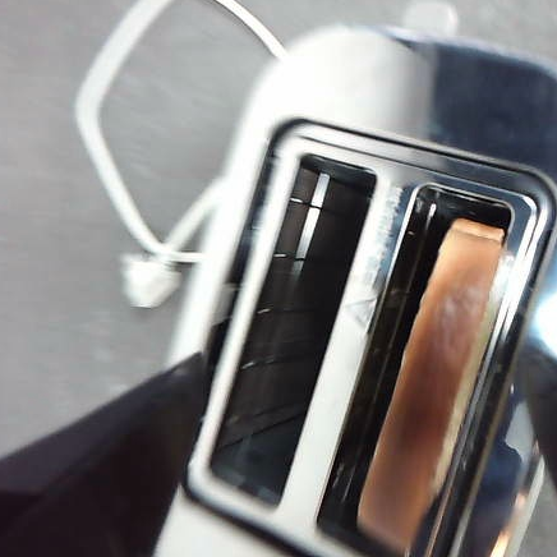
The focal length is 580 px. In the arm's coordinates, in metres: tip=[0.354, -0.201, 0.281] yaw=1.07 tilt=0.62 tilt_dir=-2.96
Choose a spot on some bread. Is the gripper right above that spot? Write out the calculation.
Bread: at (447, 343)
Going straight down, the gripper lands at: (457, 349)
Offset right in the image ≈ -0.003 m
Offset up in the image ≈ 0.002 m
Image right, in the arm's axes = (cos(yaw), sin(yaw)) = (cos(1.07), sin(1.07)) = (0.480, 0.877)
Image up, in the arm's axes = (-sin(yaw), cos(yaw)) = (-0.877, 0.480)
Move = offset right × image right + offset up × image up = -0.003 × (0.480, 0.877) + 0.002 × (-0.877, 0.480) = (-0.003, -0.002) m
New position = tip + move = (0.354, -0.201) + (-0.003, -0.002) = (0.351, -0.203) m
Length of the move = √((-0.003)² + (-0.002)²) = 0.004 m
Lined up (within 0.02 m)? 0.004 < 0.02, so yes
